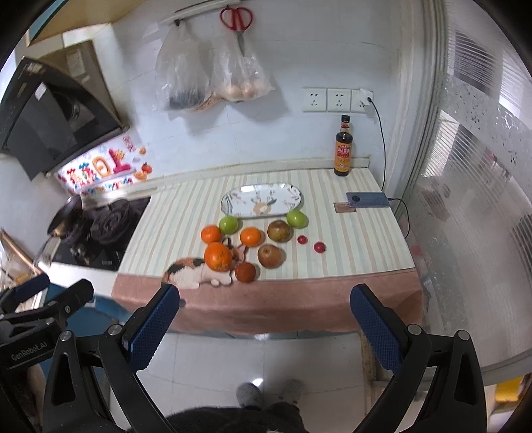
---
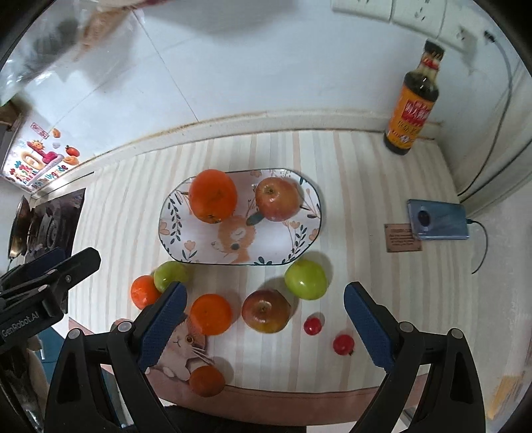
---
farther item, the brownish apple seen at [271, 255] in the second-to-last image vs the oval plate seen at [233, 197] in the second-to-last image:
The oval plate.
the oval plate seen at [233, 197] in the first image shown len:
11.3 inches.
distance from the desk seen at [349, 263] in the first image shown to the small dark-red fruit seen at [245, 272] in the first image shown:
11.2 inches.
